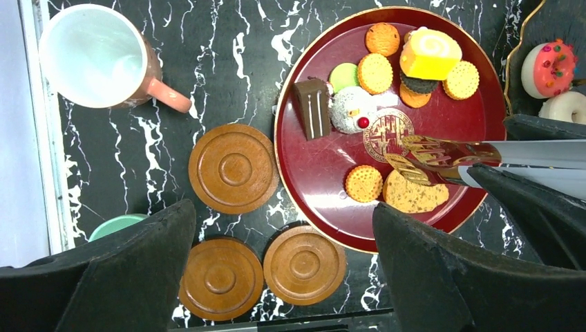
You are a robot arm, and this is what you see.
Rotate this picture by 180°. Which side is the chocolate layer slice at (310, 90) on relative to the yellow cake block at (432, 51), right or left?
right
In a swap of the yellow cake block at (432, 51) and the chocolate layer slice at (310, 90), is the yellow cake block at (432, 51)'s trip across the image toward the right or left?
left
